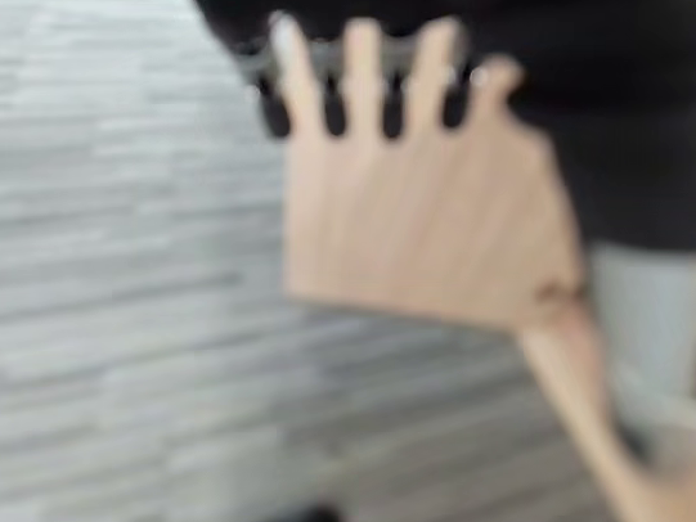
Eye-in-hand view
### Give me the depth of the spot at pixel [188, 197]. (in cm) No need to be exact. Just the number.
71

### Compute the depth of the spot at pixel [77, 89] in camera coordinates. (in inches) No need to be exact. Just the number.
36

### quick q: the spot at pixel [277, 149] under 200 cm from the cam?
Yes.

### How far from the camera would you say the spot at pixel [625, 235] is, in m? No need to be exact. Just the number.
0.10

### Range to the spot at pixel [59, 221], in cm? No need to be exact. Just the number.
66

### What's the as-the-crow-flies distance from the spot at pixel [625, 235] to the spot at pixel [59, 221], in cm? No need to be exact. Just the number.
76

